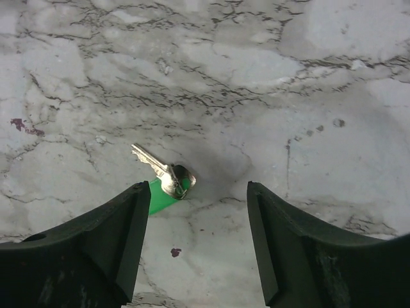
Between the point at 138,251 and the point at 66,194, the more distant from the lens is the point at 66,194.
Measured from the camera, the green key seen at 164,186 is 18.4cm away.
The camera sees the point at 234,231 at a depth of 19.5cm.
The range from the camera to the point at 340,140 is 17.2cm.
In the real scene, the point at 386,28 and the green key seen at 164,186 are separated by 17.5cm, point to point.
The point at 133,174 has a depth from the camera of 18.6cm.
